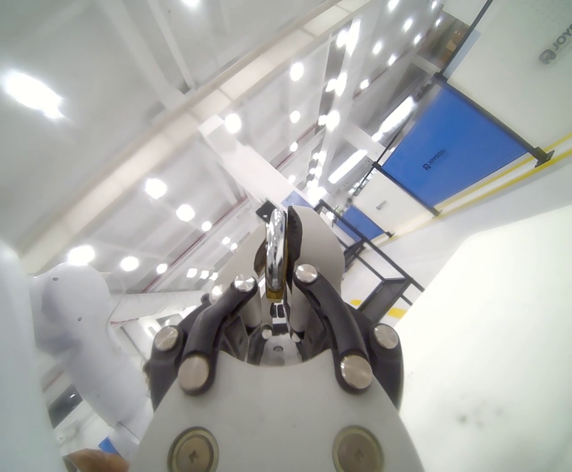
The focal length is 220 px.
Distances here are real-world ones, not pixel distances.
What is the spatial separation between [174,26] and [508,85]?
317.1 cm

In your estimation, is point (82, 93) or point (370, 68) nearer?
point (82, 93)

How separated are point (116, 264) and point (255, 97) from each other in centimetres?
363.0

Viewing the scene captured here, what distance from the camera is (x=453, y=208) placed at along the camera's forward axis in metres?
2.559

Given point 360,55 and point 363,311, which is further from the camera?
point 360,55

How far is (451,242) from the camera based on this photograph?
2025 mm

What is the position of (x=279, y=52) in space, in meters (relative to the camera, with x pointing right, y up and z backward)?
(-0.024, 2.445, -2.953)

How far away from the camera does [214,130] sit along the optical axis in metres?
2.698

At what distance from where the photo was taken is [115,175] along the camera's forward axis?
2.574 meters

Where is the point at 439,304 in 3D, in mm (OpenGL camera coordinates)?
(358, -179, -466)

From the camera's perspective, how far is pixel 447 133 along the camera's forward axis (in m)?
2.035

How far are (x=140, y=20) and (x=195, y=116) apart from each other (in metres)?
1.043

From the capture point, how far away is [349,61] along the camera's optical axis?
3707mm

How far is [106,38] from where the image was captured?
1.852m

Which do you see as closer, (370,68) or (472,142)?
(472,142)

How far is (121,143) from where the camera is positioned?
2.632 meters

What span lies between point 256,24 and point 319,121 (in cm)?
244.6

